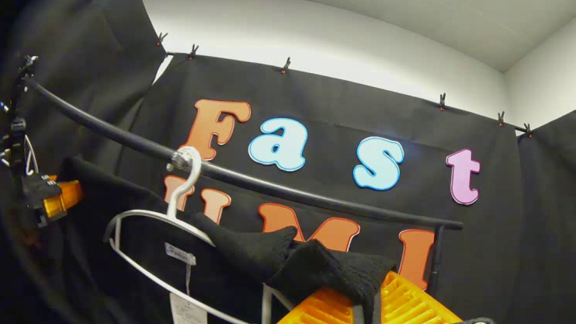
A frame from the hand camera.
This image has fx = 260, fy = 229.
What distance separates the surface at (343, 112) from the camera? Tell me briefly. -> About 42 in from the camera.
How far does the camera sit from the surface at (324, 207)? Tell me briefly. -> Depth: 12 in.
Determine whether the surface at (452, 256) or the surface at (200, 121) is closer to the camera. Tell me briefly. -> The surface at (452, 256), I think.
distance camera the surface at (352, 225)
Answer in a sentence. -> I'd say 34 in.
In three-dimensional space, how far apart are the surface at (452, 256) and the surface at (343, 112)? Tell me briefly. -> About 33 in, straight-line.
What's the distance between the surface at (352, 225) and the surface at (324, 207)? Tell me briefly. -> Approximately 25 in.
